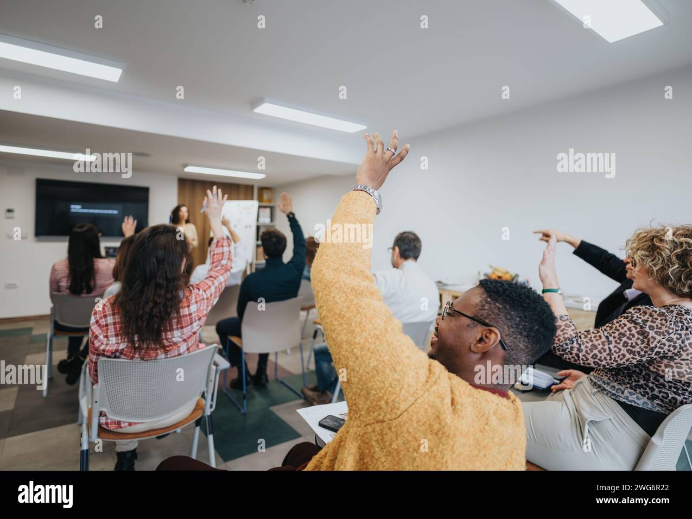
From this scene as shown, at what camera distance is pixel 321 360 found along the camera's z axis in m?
3.26

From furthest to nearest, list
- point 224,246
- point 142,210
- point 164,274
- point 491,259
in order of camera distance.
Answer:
point 142,210 > point 491,259 > point 224,246 > point 164,274

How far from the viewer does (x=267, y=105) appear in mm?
4018

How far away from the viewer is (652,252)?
1534 mm

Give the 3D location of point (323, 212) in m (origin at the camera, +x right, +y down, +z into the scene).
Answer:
(-0.45, -0.92, 7.46)

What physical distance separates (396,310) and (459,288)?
1819 mm

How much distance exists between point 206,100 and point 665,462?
175 inches

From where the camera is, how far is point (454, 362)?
82 centimetres

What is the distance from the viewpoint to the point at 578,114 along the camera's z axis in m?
3.70

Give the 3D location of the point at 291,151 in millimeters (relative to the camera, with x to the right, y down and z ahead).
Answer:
(-732, -1435, 5093)

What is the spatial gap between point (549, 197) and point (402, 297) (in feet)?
7.30

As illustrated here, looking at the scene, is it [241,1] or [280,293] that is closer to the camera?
[241,1]

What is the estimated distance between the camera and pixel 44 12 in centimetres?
237

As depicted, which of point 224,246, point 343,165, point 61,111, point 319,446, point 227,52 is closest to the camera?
point 319,446

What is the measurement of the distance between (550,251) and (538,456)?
86 cm

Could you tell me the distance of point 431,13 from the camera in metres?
2.35

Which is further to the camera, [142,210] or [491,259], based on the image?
[142,210]

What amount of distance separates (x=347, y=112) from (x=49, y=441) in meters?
3.89

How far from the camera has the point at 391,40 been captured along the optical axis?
2.69 metres

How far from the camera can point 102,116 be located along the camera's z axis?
377 cm

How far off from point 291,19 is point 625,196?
3126 millimetres

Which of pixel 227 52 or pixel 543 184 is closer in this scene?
pixel 227 52

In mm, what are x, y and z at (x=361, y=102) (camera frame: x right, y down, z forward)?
(161, -1614, 3945)
